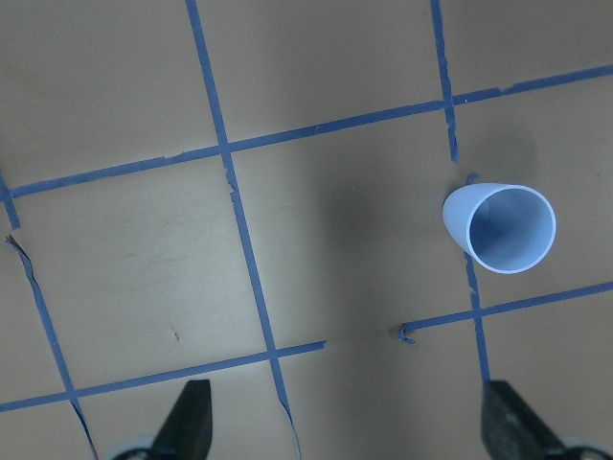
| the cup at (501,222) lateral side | right |
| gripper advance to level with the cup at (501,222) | 314 mm |
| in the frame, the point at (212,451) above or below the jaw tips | below |
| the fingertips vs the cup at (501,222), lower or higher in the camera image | lower |
